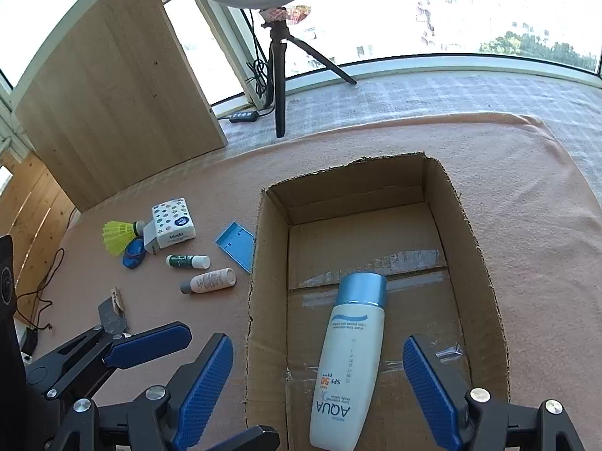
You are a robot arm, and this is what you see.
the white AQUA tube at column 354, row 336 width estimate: 4.4cm
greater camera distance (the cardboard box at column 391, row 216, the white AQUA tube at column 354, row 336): the cardboard box
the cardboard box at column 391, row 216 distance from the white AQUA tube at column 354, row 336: 13.6cm
